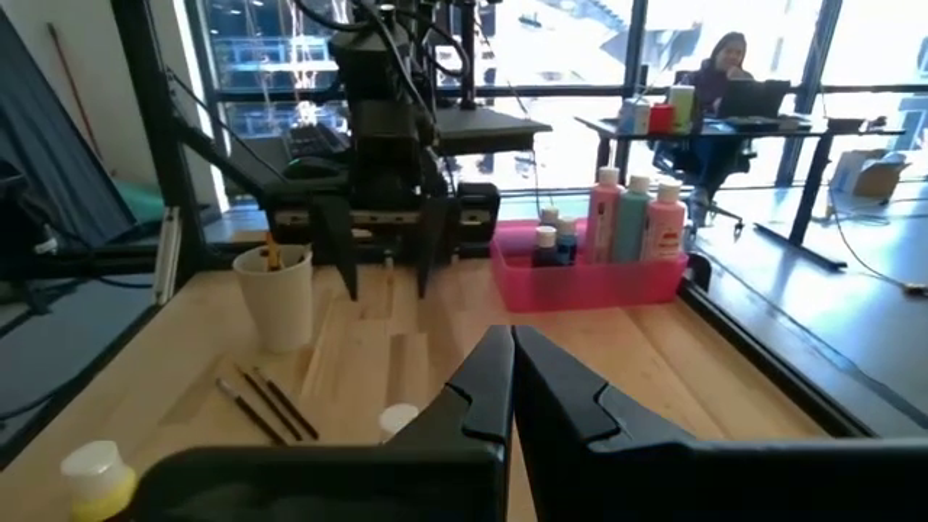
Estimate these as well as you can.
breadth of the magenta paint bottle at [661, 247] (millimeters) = 45
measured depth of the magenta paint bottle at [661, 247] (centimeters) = 61.6
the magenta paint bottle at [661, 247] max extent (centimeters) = 10.5
